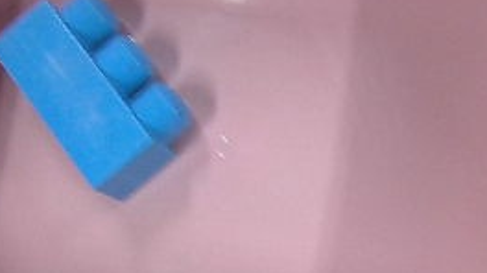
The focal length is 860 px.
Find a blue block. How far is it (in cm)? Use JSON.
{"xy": [89, 80], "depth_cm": 41.3}
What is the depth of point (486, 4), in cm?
42.5
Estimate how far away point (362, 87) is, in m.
0.430
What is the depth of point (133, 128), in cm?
40.8
